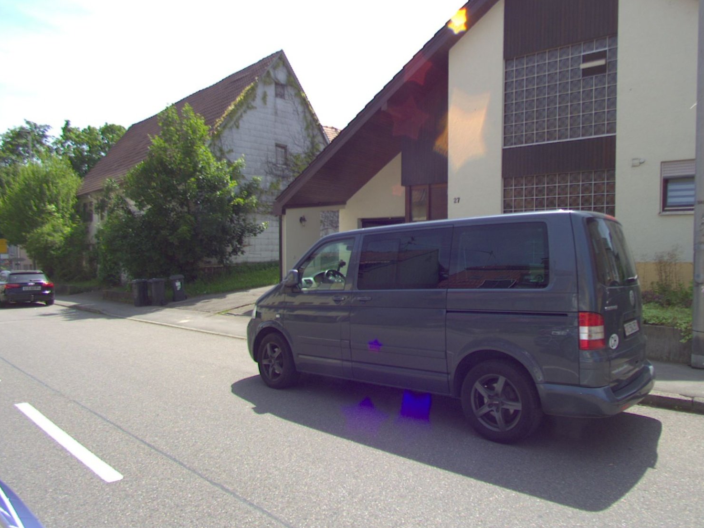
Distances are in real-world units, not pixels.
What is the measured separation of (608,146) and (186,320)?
11249 mm

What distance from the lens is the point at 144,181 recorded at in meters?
17.6

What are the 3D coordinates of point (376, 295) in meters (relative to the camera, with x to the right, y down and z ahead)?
(0.25, 0.31, 4.79)

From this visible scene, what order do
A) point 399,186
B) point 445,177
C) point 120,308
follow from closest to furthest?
1. point 445,177
2. point 399,186
3. point 120,308

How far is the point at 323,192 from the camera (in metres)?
15.3

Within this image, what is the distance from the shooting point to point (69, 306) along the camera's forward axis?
19.9m

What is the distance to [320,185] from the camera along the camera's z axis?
1477cm

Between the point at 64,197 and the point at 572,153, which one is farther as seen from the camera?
the point at 64,197

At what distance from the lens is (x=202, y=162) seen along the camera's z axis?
18163mm

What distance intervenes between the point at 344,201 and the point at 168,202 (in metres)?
6.59

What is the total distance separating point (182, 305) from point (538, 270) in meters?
15.0

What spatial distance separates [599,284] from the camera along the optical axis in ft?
11.6

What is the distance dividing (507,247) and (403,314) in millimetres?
1231

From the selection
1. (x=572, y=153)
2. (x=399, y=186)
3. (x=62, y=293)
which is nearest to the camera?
(x=572, y=153)

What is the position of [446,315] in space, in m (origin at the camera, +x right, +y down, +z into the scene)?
(0.85, 0.45, 4.22)

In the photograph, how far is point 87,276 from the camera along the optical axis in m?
27.4

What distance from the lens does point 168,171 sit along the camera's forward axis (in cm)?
1837

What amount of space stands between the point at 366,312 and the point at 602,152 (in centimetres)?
760

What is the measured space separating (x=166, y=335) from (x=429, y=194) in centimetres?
755

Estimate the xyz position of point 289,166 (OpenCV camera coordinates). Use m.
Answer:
(-2.98, -4.59, 23.18)

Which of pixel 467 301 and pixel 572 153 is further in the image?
pixel 572 153

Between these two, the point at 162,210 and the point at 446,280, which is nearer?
the point at 446,280

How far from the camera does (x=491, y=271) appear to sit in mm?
3982
